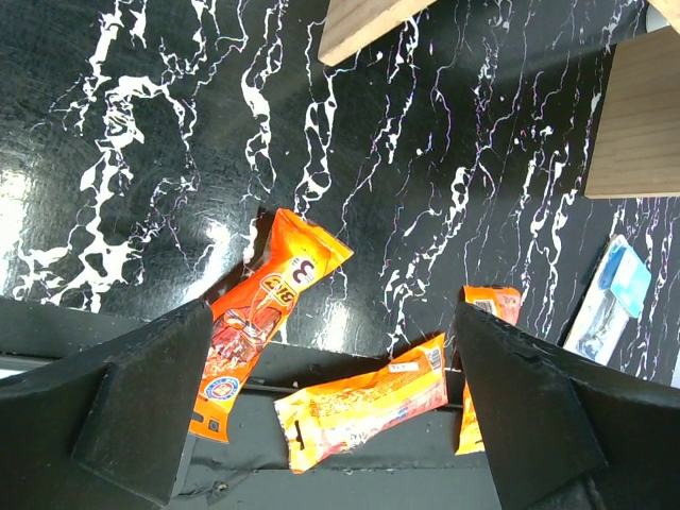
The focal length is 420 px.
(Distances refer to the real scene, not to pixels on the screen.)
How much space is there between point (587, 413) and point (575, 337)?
1.744ft

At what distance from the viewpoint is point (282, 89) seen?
1.039 feet

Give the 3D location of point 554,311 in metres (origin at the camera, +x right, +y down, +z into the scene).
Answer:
(0.264, 0.066, 0.511)

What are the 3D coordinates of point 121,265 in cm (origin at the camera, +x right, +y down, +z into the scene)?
(-14.7, 0.4, 27.6)

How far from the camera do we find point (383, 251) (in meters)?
0.377

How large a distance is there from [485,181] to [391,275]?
0.488 feet

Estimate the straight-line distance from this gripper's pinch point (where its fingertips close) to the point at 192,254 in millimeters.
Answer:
183

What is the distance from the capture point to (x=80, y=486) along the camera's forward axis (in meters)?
0.073

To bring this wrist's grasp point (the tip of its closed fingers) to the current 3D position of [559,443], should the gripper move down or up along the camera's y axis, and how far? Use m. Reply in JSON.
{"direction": "down", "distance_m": 0.018}

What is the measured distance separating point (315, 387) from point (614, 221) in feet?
1.552

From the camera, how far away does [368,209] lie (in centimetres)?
36.5

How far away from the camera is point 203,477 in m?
0.312

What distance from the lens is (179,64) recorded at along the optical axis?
0.918ft

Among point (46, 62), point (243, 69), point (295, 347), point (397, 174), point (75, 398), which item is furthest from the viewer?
point (397, 174)

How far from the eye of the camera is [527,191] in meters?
0.464

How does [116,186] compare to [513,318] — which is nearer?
[116,186]

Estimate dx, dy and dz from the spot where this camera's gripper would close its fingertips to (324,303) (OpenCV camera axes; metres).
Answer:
(-0.012, 0.018, 0.204)

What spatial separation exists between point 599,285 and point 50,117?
61.2 centimetres

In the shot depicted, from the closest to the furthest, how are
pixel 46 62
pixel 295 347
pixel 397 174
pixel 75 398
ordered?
pixel 75 398
pixel 46 62
pixel 295 347
pixel 397 174

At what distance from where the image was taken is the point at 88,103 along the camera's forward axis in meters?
0.257

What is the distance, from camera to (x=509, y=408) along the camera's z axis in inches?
4.14

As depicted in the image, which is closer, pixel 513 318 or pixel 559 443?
pixel 559 443

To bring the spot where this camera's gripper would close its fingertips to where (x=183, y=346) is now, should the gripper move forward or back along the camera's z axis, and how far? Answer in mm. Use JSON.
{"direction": "back", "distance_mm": 30}

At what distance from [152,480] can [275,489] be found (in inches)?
10.97

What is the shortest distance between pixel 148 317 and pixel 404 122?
267mm

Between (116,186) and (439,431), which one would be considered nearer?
(116,186)

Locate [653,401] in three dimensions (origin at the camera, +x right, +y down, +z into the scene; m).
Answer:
(0.048, 0.022, 0.063)
